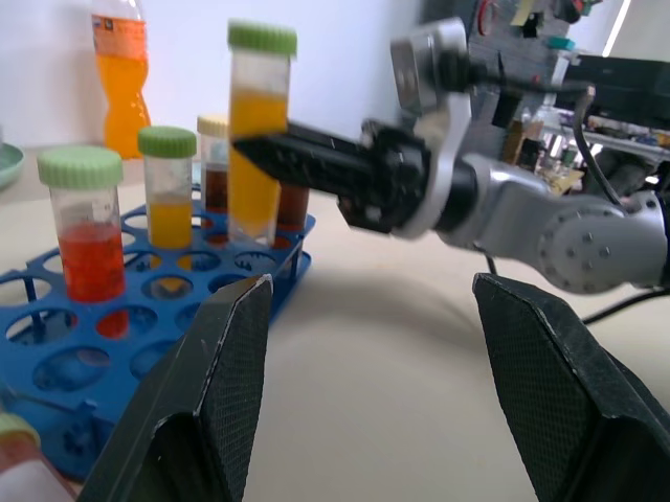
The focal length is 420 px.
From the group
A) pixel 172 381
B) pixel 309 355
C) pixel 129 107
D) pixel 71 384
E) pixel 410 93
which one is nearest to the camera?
pixel 172 381

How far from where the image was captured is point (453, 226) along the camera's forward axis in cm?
25.4

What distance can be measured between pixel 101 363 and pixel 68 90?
52.7 centimetres

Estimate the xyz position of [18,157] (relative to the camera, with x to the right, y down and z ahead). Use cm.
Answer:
(-35.1, -10.6, 45.1)

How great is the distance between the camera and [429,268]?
40.0cm

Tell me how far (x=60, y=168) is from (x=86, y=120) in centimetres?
49.8

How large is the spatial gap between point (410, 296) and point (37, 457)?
268 millimetres

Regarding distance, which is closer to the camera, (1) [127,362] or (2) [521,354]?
(2) [521,354]

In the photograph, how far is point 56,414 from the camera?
6.56 inches

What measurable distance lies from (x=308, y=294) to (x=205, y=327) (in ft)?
0.858

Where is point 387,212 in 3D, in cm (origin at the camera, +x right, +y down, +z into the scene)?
(2.9, -2.2, 22.9)

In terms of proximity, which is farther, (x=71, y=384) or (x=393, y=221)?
(x=393, y=221)

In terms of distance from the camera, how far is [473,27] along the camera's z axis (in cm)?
105.7

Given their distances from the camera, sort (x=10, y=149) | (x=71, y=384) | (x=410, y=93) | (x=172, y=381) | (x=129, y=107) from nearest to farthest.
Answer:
(x=172, y=381), (x=71, y=384), (x=410, y=93), (x=10, y=149), (x=129, y=107)

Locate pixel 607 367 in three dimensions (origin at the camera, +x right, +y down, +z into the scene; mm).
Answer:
(43, 18, 64)

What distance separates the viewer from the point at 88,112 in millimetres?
585

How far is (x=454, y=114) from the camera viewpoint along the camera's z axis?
0.216 m

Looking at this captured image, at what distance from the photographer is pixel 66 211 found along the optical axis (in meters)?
0.189

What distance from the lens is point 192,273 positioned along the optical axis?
0.253 meters

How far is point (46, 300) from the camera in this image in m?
0.208

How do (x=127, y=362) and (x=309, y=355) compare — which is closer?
(x=127, y=362)

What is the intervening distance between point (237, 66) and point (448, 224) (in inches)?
5.84

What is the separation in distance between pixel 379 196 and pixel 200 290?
0.115 metres
